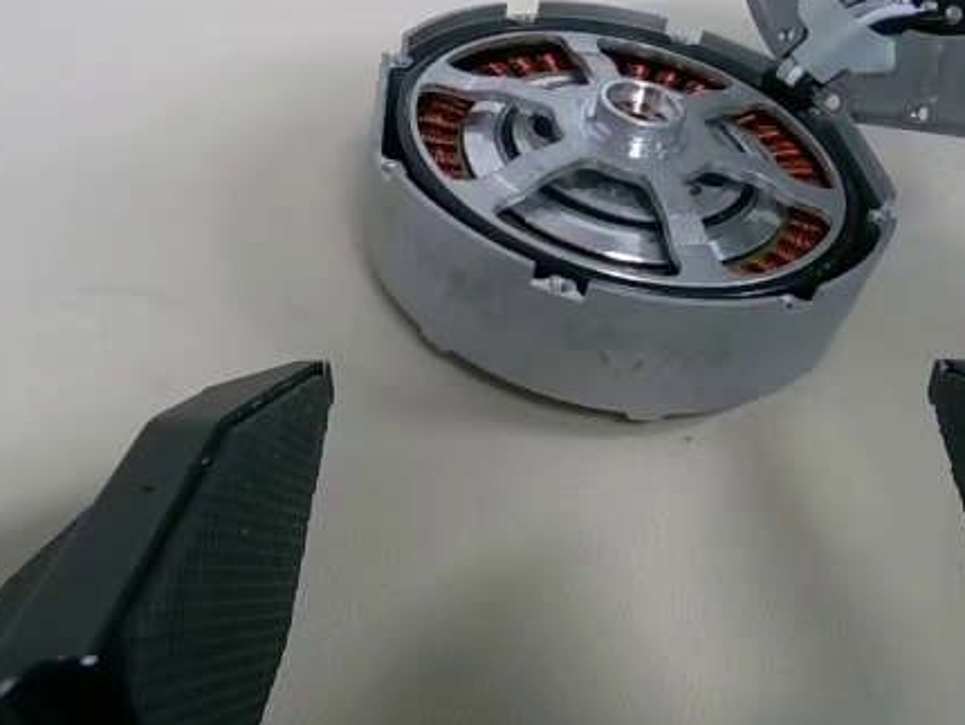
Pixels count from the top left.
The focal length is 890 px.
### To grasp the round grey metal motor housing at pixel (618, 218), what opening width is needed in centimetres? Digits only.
8.5

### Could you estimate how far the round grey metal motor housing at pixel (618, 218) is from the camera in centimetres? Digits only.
14.6

